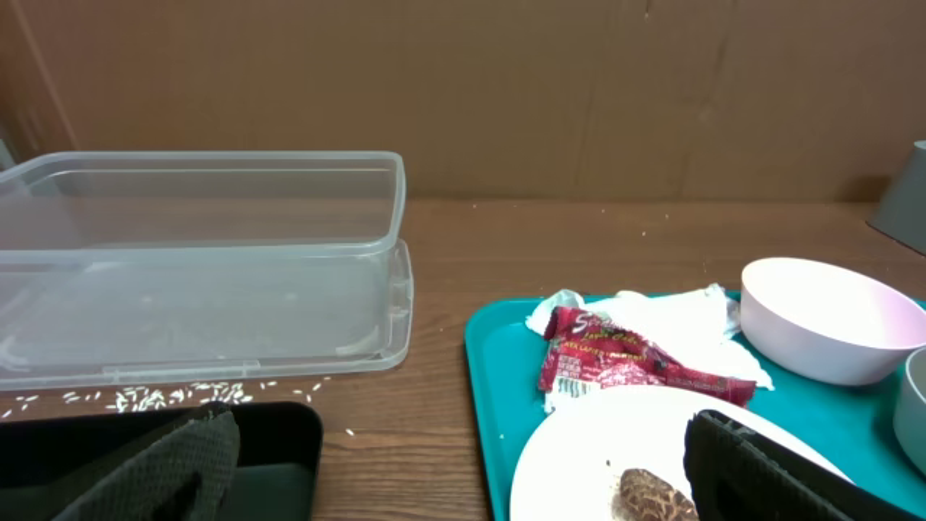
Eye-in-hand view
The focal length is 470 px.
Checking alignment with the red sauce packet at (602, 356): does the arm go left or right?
right
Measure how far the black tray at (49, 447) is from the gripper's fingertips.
Roughly 10.9 inches.
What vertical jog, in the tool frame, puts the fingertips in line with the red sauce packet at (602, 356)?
4.9 inches down.
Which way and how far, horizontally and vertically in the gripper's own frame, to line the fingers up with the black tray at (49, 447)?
8.7 inches left, 5.0 inches down.
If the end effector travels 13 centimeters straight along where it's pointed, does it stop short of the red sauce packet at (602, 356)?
Yep.
